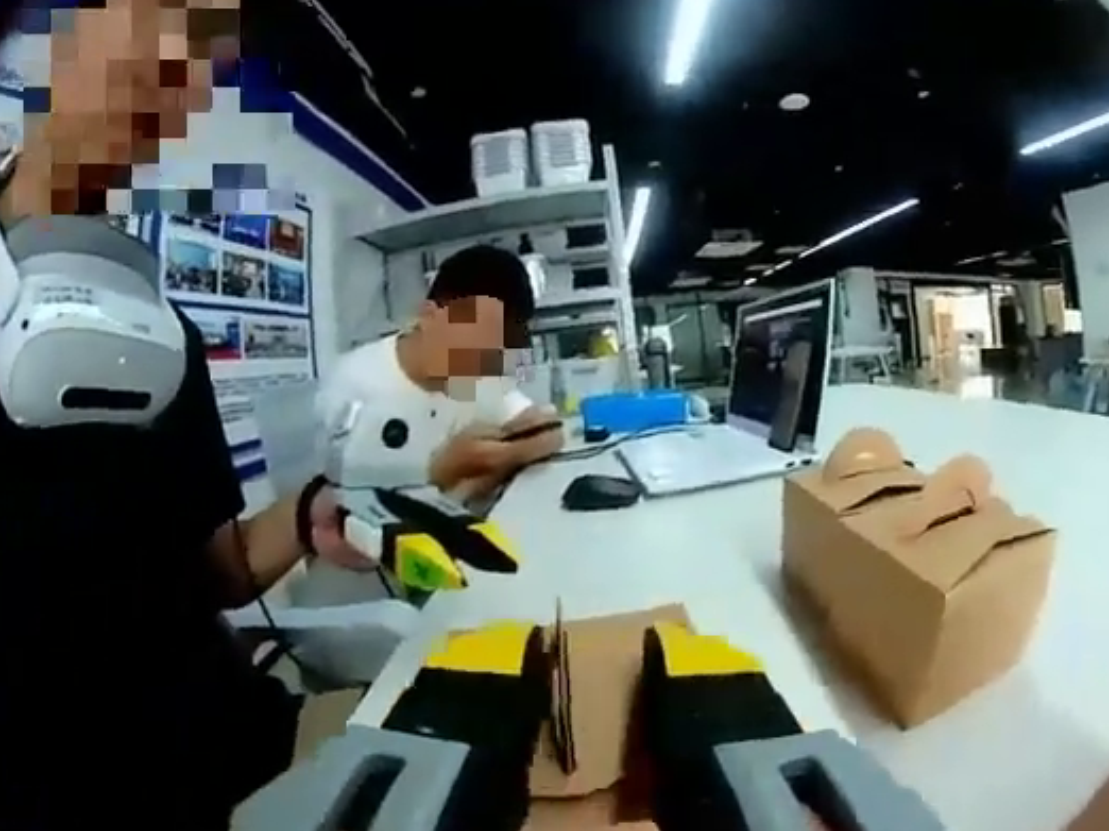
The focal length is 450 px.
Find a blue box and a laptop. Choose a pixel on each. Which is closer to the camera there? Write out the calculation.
Blue box: pixel (619, 413), depth ≈ 110.1 cm
Laptop: pixel (780, 370), depth ≈ 67.3 cm
Comparison: 67.3 < 110.1
Closer to the camera: laptop
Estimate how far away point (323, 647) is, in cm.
43.5
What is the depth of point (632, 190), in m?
4.007
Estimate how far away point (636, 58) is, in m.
2.020
